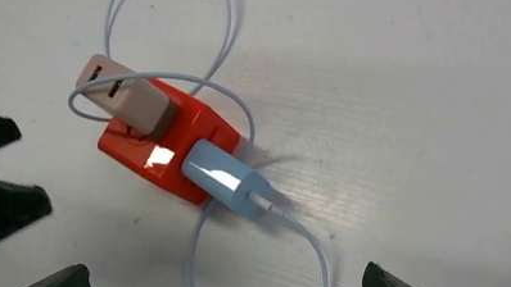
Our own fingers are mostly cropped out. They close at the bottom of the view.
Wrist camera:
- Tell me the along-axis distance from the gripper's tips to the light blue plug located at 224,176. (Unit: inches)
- Around 5.1 inches
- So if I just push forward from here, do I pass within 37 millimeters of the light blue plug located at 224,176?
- No
